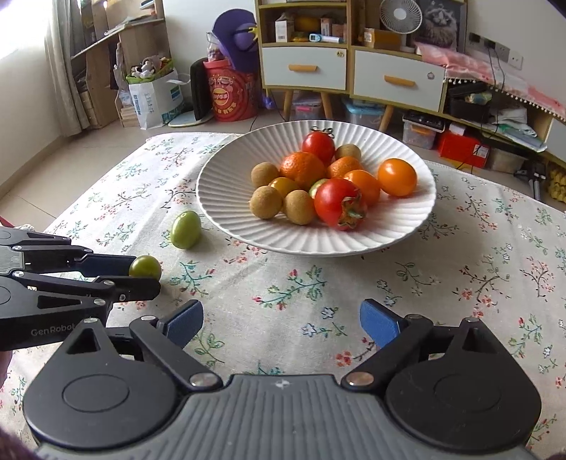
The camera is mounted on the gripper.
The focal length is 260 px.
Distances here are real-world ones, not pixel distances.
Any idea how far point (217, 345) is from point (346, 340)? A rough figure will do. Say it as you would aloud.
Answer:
eight centimetres
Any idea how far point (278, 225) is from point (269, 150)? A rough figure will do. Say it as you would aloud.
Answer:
eleven centimetres
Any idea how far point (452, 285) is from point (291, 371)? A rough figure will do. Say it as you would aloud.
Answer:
fourteen centimetres
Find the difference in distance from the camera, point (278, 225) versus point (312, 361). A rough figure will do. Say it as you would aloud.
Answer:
five centimetres
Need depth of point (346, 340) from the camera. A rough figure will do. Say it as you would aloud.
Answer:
sixteen centimetres
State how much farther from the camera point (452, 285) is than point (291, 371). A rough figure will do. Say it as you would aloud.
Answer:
three centimetres
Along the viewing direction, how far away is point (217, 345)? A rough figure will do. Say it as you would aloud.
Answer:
sixteen centimetres
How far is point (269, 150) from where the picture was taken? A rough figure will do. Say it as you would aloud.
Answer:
twenty-eight centimetres
